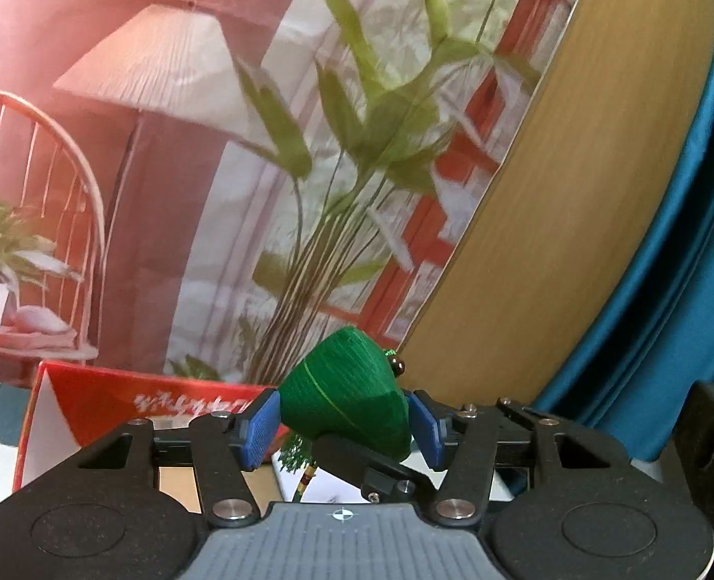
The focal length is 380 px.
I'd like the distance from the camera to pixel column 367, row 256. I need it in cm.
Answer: 52.6cm, roughly.
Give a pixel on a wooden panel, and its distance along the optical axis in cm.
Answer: column 579, row 219, 55.9cm
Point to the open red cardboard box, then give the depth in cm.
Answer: column 98, row 412, 26.3cm
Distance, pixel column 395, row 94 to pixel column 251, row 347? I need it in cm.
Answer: Approximately 39.5cm.
